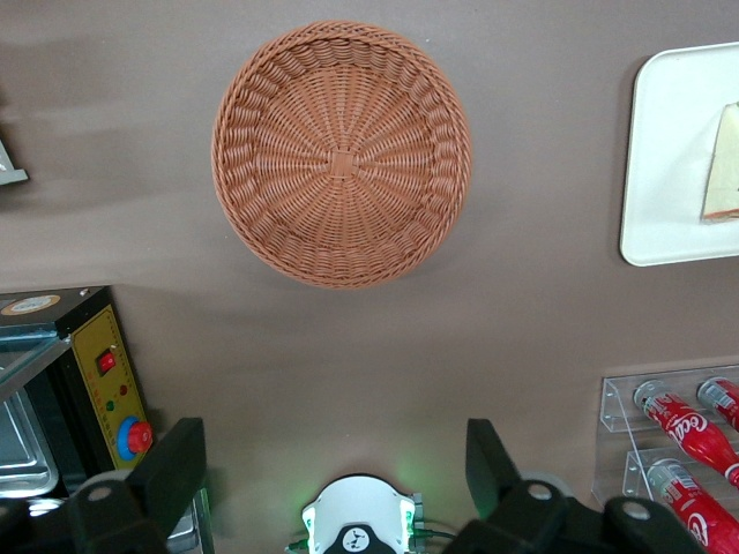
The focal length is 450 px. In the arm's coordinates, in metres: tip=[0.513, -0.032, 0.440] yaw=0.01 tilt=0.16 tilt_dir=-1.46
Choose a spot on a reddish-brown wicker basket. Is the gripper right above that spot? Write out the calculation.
Reddish-brown wicker basket: at (342, 135)
Spot straight below the gripper: (355, 214)
Offset right in the picture ~ -0.013 m
Offset up in the picture ~ 0.097 m
Picture right, in the arm's axes = (cos(yaw), sin(yaw)) = (cos(0.01), sin(0.01)) = (1.000, 0.010)
Picture up, in the arm's axes = (-sin(yaw), cos(yaw)) = (-0.010, 1.000)
Move = offset right * picture right + offset up * picture up = -0.013 * (1.000, 0.010) + 0.097 * (-0.010, 1.000) = (-0.014, 0.097) m
Target = tip + move = (0.513, -0.032) + (-0.014, 0.097) = (0.499, 0.065) m
Length of the move = sqrt((-0.014)**2 + 0.097**2) = 0.098 m
Lined up (within 0.02 m)? 0.098 >= 0.02, so no
